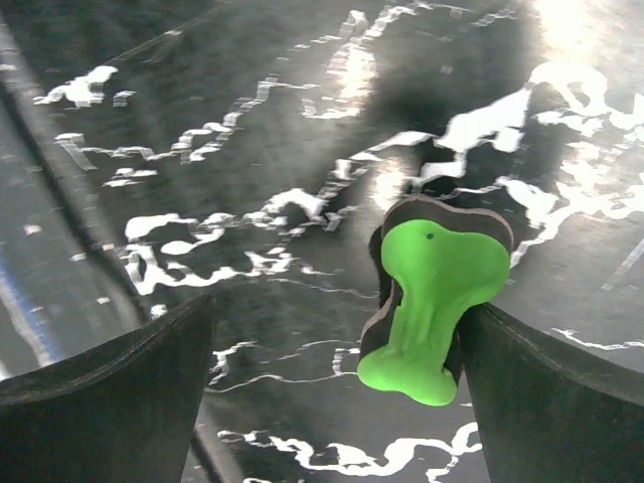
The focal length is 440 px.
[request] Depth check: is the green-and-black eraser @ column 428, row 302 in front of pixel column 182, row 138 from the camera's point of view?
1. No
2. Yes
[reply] 2
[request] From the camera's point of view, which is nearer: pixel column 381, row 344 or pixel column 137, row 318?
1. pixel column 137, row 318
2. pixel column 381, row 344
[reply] 2
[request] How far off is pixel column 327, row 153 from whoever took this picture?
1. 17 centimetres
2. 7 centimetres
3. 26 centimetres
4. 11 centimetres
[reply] 1
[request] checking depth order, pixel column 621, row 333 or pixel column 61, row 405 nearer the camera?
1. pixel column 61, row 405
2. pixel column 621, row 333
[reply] 1
